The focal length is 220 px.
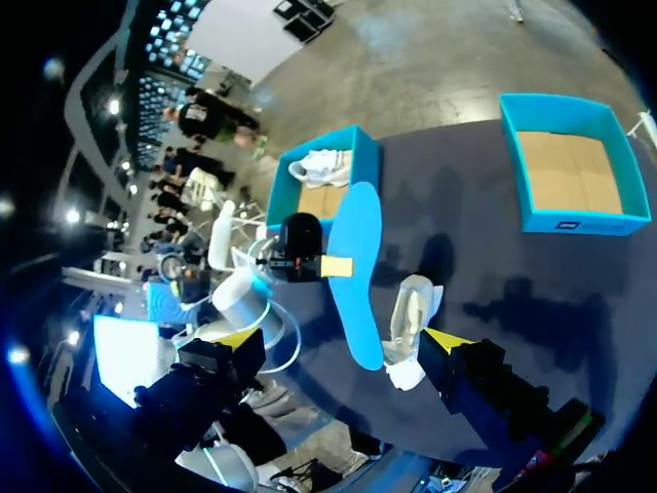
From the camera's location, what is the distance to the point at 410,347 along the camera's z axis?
407mm

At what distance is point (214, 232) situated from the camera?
1508mm

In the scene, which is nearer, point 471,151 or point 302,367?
point 471,151

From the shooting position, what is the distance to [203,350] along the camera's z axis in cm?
6.4

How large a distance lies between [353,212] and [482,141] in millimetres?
481

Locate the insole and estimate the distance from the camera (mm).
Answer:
(357,274), 254 mm

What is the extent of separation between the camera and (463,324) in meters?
0.430

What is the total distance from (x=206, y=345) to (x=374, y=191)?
0.236 metres

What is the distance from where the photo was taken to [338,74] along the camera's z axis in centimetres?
218.0

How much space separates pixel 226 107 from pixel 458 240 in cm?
353.1

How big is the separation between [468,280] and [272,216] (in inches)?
26.23

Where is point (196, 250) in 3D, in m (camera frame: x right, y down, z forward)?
(-2.603, -0.042, 3.229)

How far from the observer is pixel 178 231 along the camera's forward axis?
3.668 metres

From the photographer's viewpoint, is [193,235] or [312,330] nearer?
[312,330]

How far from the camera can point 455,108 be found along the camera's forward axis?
1225mm

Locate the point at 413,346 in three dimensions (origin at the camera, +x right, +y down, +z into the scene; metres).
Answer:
(0.146, 0.195, 0.401)

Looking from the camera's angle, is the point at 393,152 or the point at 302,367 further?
the point at 302,367

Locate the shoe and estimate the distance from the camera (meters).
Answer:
[408, 334], 0.451 meters

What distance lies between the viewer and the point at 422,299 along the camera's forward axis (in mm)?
424
